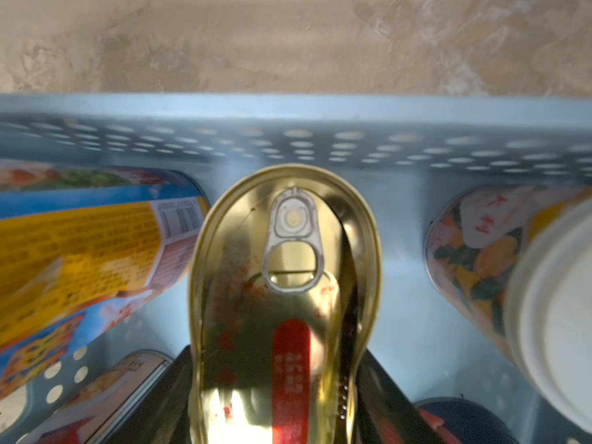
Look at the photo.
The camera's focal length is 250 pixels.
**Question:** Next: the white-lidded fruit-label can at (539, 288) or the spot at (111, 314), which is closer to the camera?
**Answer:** The white-lidded fruit-label can at (539, 288)

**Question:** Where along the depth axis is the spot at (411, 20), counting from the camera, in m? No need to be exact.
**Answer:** About 0.13 meters

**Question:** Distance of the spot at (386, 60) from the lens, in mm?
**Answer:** About 135 millimeters

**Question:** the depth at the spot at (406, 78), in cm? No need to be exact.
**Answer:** About 14 centimeters

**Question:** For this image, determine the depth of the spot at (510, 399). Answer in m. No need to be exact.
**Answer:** About 0.15 meters

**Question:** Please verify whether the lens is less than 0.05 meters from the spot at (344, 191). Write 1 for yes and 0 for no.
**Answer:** 0

